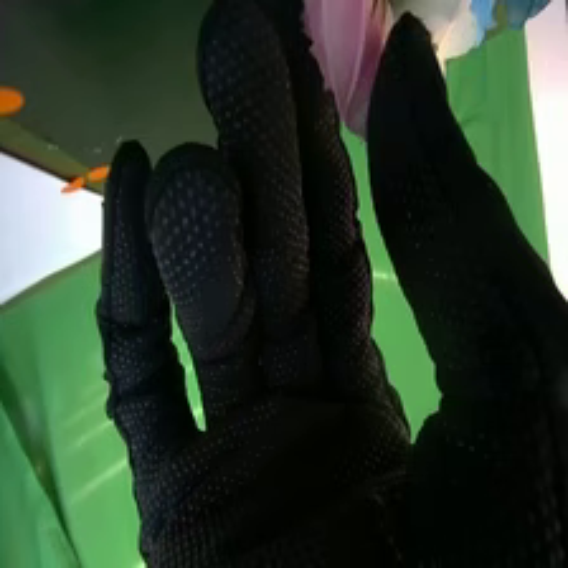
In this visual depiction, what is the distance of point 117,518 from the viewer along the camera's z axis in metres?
0.798

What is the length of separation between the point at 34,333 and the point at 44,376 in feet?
0.219

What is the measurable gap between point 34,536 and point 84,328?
342mm

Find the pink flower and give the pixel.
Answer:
[341,49]

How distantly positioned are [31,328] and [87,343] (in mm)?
125

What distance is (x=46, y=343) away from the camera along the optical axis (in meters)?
0.730

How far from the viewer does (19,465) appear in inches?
29.16

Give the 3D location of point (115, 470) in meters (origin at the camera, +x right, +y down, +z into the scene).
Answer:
(-0.475, 0.294, 0.788)

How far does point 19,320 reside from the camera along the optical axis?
71.1cm

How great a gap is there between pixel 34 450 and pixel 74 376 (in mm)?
143

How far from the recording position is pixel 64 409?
2.458 ft

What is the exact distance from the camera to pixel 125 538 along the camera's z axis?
0.806 m

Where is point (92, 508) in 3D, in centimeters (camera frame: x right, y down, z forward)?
(-53.5, 35.1, 78.2)

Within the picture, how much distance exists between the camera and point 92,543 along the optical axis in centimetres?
78.7

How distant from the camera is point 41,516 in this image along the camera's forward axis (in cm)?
76.1
